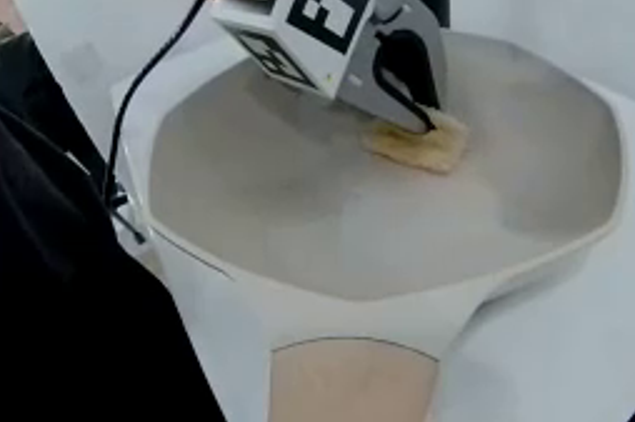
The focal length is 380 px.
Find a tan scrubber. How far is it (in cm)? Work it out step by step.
Location: (438, 151)
Opposite edges: (374, 126), (466, 149)
Apparent span = sqrt((466 - 374)^2 + (149 - 126)^2) = 95 px
Physical span ≈ 8.4 cm
Depth = focal length * physical span / apparent span = 380 * 8.4 / 95 = 33.6 cm
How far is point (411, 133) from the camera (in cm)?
31.0
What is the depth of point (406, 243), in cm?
26.9
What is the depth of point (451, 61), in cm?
29.5
